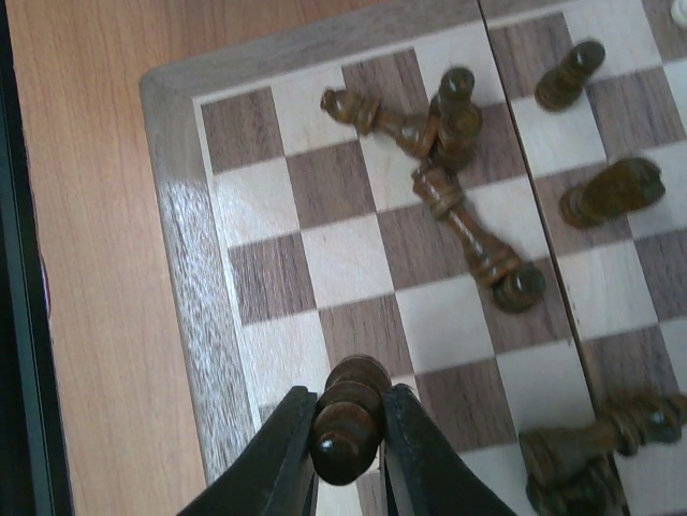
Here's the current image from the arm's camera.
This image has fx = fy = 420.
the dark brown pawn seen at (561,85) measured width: 1.0 cm
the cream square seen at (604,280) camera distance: 15.0 cm
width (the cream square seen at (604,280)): 2.7 cm
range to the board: 16.1 cm
